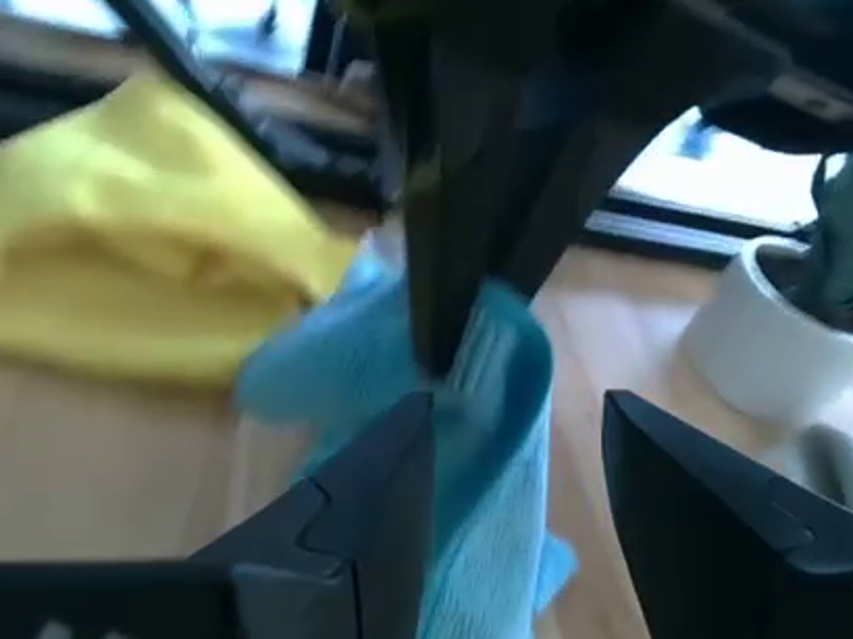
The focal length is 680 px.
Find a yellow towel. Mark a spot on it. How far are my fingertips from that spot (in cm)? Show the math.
Where the fingertips would meet: pixel (522, 419), depth ≈ 10.9 cm
Yellow towel: pixel (111, 250), depth ≈ 33.7 cm
Forward = object depth - fingertip depth = 33.7 - 10.9 = 22.8 cm
Right of the fingertips ≈ -18.4 cm
Down from the fingertips ≈ -4.5 cm
Total distance = √(forward² + right² + down²) = √(22.8² + (-18.4)² + (-4.5)²) = 29.6 cm
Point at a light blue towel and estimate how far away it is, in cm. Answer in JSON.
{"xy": [356, 352], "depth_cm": 16.4}
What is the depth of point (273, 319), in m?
0.346
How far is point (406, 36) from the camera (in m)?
0.140
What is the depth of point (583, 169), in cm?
14.6
